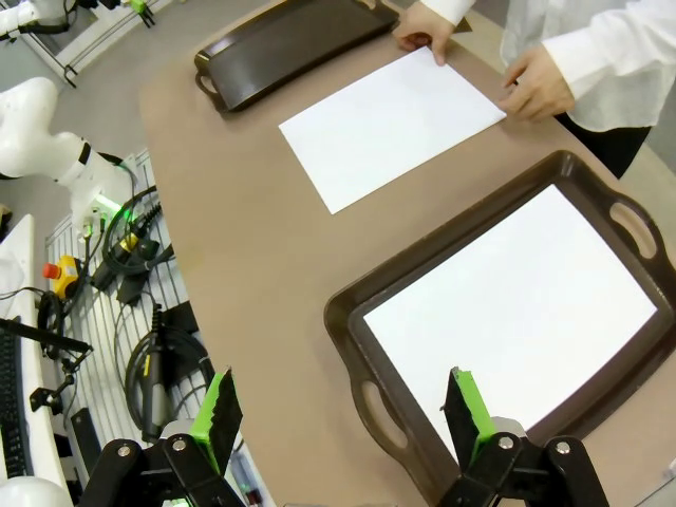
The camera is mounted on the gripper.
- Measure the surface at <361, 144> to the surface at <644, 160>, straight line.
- 151.5 cm
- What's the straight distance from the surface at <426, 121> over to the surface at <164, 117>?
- 54.7 cm
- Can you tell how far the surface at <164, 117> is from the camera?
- 71.7 cm
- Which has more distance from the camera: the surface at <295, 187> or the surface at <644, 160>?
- The surface at <644, 160>
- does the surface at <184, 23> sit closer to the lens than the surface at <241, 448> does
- No
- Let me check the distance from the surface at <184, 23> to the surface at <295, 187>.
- 318.0 cm
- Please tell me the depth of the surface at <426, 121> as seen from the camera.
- 53.3 cm
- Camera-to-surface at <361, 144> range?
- 54.7 cm
